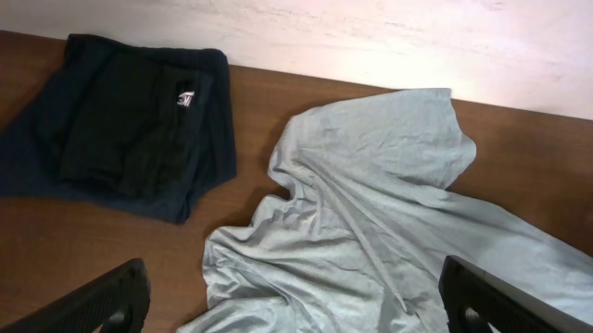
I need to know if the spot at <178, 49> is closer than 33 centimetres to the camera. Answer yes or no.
no

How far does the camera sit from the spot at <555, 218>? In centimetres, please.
48.9 centimetres

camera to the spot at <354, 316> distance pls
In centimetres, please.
42.0 centimetres

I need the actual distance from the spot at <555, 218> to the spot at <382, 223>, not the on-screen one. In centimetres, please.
29.7 centimetres

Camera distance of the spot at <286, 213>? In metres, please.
0.450 metres

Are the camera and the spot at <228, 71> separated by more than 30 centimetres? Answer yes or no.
yes

